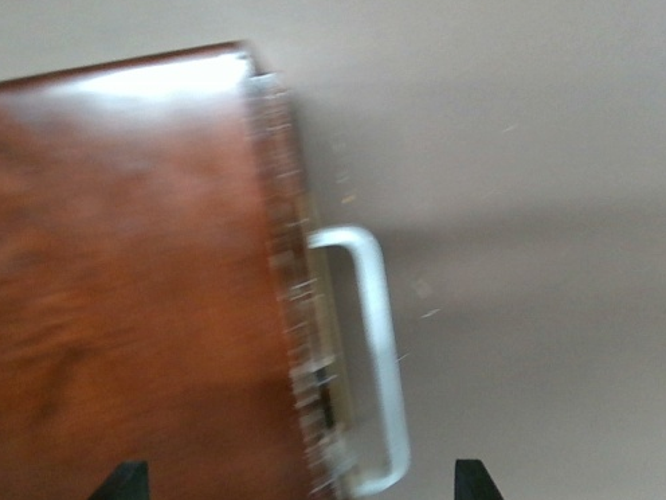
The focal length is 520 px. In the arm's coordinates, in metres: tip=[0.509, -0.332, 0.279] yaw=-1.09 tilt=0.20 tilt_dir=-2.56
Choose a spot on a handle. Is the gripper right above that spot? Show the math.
Handle: at (364, 249)
Going straight down, the gripper lands at: (308, 355)
Gap right in the image ≈ 0.031 m
Gap up in the image ≈ 0.037 m
Image right, in the arm's axes = (cos(yaw), sin(yaw)) = (cos(-1.09), sin(-1.09)) = (0.462, -0.887)
Image up, in the arm's axes = (-sin(yaw), cos(yaw)) = (0.887, 0.462)
Move = gap right * image right + gap up * image up = 0.031 * (0.462, -0.887) + 0.037 * (0.887, 0.462) = (0.047, -0.010) m
New position = tip + move = (0.509, -0.332) + (0.047, -0.010) = (0.556, -0.342) m
Length of the move = sqrt(0.047^2 + (-0.010)^2) = 0.048 m
Lined up (within 0.02 m)? 0.048 >= 0.02, so no
